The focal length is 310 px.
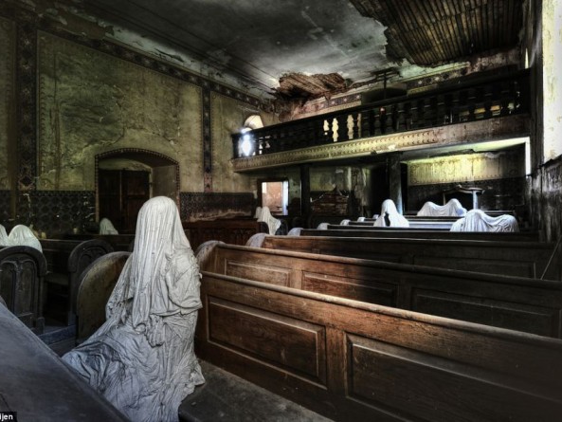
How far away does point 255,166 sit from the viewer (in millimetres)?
11128

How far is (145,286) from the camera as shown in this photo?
2.25 metres

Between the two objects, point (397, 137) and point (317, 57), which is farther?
point (317, 57)

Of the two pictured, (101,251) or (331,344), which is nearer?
(331,344)

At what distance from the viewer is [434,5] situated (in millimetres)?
7487

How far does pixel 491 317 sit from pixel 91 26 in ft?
33.3

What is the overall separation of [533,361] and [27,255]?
5.29 m

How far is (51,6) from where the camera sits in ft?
23.8

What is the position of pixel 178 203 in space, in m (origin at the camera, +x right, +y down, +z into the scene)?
(-3.24, -0.24, 9.89)

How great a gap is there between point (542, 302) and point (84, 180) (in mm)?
8895

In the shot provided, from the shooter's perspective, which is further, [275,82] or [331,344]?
[275,82]

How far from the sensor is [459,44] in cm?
940

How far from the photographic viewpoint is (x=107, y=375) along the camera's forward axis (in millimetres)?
2014

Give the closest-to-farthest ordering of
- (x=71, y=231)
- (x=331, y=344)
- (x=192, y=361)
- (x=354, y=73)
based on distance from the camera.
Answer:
(x=331, y=344) < (x=192, y=361) < (x=71, y=231) < (x=354, y=73)

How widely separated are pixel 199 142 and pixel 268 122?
3.89 metres

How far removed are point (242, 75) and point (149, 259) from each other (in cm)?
1074

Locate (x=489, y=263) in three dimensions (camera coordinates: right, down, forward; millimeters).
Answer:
(2319, 580, 3496)

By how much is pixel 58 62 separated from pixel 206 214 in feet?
18.5

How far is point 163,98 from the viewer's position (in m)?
9.55

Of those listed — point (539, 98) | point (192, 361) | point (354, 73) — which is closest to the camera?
point (192, 361)

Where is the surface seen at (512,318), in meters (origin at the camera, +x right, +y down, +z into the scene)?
(1.70, 0.79, 2.31)

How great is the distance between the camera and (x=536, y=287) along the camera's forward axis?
2.14 meters

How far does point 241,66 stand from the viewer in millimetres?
11001
